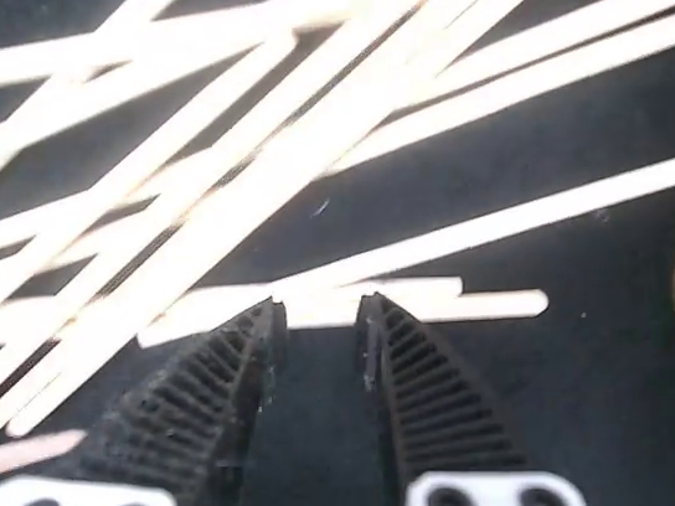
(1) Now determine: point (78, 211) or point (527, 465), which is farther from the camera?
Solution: Point (78, 211)
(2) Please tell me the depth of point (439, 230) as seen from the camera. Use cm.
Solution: 13.6 centimeters
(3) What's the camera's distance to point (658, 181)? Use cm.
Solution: 13.3 centimeters
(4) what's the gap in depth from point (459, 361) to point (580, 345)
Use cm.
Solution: 4.3 centimeters
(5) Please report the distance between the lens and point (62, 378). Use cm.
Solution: 15.0 centimeters
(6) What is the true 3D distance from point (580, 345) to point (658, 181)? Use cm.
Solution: 4.6 centimeters
